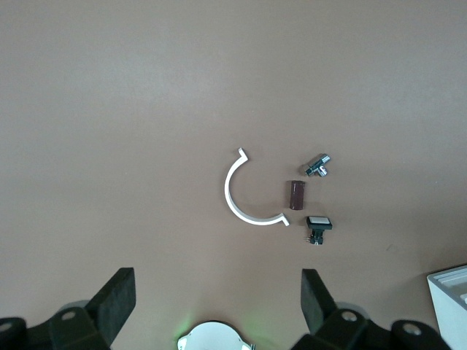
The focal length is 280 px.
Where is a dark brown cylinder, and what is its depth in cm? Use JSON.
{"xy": [297, 189], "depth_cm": 60.4}
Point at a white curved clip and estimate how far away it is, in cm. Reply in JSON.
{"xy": [279, 218], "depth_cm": 62.3}
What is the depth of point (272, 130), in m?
0.607
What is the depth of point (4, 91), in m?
0.622
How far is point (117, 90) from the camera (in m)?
0.608
